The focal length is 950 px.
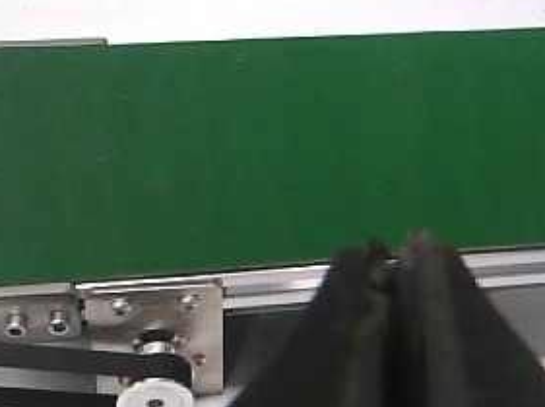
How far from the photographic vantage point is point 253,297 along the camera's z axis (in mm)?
378

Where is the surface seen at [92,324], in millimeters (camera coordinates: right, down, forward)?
(-66, 44, 376)

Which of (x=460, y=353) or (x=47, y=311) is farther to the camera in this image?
(x=47, y=311)

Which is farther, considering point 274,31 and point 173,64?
point 274,31

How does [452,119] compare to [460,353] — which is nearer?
[460,353]

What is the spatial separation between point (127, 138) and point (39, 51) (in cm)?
8.0

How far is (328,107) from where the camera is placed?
0.437 meters

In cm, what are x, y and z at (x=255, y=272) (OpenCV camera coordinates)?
(-0.6, 2.6, 37.2)

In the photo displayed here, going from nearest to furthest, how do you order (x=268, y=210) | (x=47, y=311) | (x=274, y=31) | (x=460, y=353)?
(x=460, y=353), (x=47, y=311), (x=268, y=210), (x=274, y=31)

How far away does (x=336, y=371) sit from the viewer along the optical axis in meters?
0.083

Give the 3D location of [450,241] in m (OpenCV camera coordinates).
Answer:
(0.070, 0.015, 0.377)

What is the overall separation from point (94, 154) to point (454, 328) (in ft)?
1.122

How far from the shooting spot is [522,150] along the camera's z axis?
414 mm

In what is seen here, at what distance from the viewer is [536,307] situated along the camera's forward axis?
446 mm

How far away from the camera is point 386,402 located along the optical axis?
0.092 m

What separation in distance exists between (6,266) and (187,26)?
274mm

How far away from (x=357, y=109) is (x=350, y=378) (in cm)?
36.1

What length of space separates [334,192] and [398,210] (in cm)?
2.8

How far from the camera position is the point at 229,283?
0.373 metres

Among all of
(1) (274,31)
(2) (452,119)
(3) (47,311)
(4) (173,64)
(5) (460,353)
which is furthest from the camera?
(1) (274,31)

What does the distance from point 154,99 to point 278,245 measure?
10.7cm

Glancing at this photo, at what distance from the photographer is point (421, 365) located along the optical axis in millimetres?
90

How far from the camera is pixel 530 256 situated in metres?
0.375
